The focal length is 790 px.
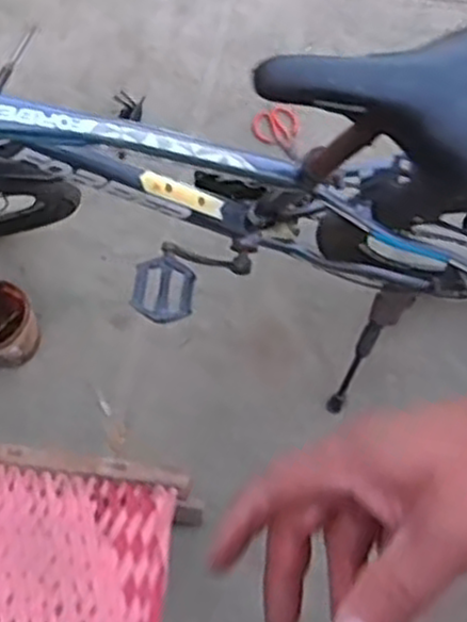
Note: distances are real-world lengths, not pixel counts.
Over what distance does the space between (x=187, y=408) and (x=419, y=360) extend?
40.5 cm

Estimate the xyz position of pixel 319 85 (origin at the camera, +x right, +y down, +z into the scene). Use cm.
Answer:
(7.5, -19.7, 67.1)

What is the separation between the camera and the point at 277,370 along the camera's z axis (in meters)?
1.345

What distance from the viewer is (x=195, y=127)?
161.3 centimetres

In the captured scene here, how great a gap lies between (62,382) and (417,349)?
0.609m

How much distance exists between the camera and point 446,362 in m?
1.374

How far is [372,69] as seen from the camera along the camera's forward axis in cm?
65.8

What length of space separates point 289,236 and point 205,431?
38.2 cm

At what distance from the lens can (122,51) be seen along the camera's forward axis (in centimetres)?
169.2

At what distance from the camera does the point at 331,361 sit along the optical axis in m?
1.371

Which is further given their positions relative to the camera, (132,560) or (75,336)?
(75,336)

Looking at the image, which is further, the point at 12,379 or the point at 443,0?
the point at 443,0

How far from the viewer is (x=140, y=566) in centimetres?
97.8

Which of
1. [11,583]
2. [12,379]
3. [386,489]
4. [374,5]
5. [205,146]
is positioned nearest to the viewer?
[386,489]

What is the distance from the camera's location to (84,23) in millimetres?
1689

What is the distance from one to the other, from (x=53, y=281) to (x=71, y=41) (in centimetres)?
60.1

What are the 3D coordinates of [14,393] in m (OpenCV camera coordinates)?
(-0.366, 0.135, 1.327)

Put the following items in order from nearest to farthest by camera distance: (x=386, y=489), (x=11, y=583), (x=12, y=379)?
(x=386, y=489)
(x=11, y=583)
(x=12, y=379)

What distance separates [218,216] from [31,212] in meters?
0.377

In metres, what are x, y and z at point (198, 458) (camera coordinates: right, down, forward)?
(-0.057, 0.233, 1.309)

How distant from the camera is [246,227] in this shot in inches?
44.22

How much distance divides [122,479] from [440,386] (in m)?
0.616
